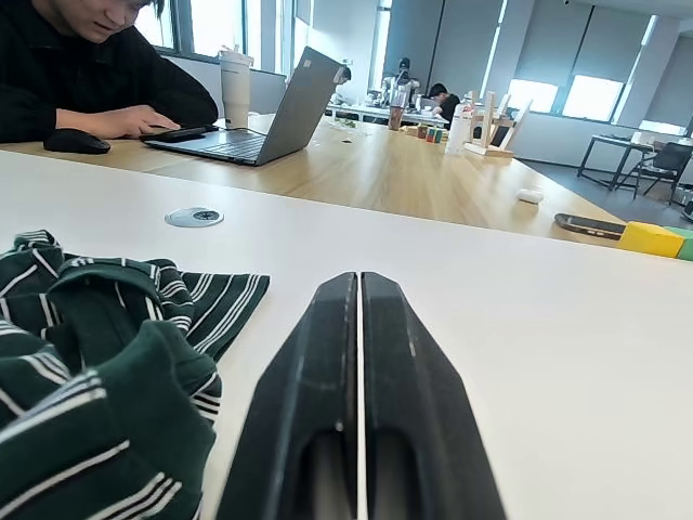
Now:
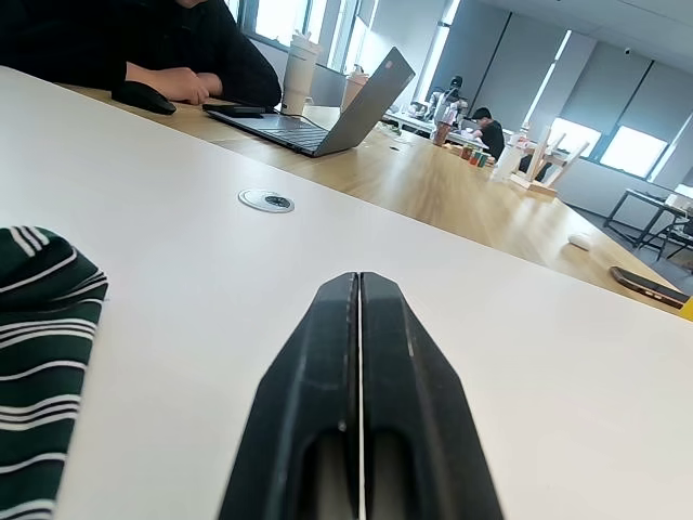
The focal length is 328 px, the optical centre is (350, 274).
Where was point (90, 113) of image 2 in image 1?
[20, 167]
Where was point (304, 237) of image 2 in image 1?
[234, 245]
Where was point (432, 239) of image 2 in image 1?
[371, 223]
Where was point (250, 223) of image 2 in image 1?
[177, 242]
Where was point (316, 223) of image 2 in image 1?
[249, 230]
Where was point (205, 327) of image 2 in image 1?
hidden
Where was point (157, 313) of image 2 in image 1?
hidden
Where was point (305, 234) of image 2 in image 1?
[235, 242]
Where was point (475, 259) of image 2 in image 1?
[415, 234]
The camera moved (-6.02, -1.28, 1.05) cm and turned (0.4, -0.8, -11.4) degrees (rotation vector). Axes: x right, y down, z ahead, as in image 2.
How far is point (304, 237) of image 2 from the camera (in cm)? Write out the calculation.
Same point in image 1: (234, 245)
Lens distortion: small
Corrected for the turn = (234, 245) rotated by (-0.4, 0.8, 11.4) degrees = (247, 226)
Shift in x = 247 - 304 = -57 px
Pixels from centre = 247 - 350 = -103 px
Depth = (focal length * move right - pixels from centre * move ahead) / shift = (328 * (-6.02) - (-103) * 1.05) / (-57) = (-1974.56 - (-108.15)) / (-57) = -1866.41 / (-57) = 32.7 cm
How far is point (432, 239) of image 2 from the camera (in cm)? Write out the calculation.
Same point in image 1: (371, 223)
Lens distortion: small
Corrected for the turn = (371, 223) rotated by (-0.4, 0.8, 11.4) degrees = (385, 231)
Shift in x = 385 - 432 = -47 px
Pixels from centre = 385 - 350 = 35 px
Depth = (focal length * move right - pixels from centre * move ahead) / shift = (328 * (-6.02) - 35 * 1.05) / (-47) = (-1974.56 - 36.75) / (-47) = -2011.31 / (-47) = 42.8 cm
